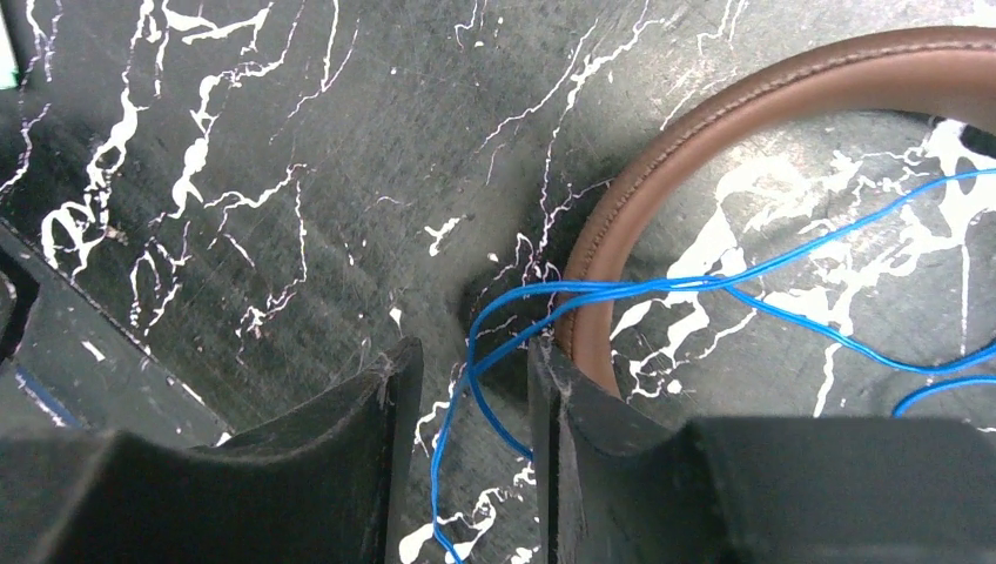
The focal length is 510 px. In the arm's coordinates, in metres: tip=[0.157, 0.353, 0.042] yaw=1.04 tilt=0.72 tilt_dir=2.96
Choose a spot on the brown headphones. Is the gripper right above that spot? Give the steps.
Brown headphones: at (921, 71)
Where the gripper would land: (497, 323)
Gap right in the image ~ 0.103 m
Gap up in the image ~ 0.070 m
Image right, in the arm's axes = (cos(yaw), sin(yaw)) = (cos(1.04), sin(1.04)) = (0.506, 0.862)
Image up, in the arm's axes = (-sin(yaw), cos(yaw)) = (-0.862, 0.506)
Move = gap right * image right + gap up * image up = 0.103 * (0.506, 0.862) + 0.070 * (-0.862, 0.506) = (-0.008, 0.124) m
New position = tip + move = (0.157, 0.353) + (-0.008, 0.124) = (0.149, 0.477) m
Length of the move = sqrt((-0.008)**2 + 0.124**2) = 0.124 m
Lined up (within 0.02 m)? 0.124 >= 0.02, so no
